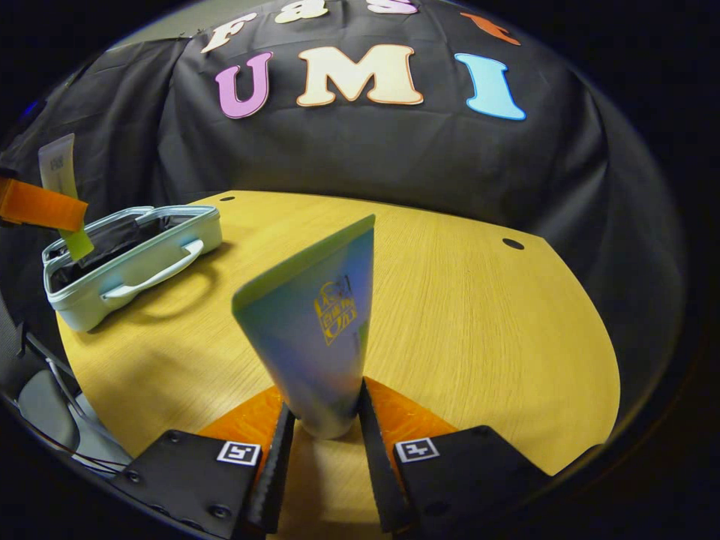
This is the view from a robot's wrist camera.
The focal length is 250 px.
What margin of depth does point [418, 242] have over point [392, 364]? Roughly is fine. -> 244 millimetres
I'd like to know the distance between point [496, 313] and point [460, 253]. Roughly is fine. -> 176 millimetres
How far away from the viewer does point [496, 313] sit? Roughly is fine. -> 269 millimetres
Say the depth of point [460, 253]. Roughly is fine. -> 416 millimetres
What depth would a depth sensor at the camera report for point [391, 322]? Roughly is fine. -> 251 millimetres
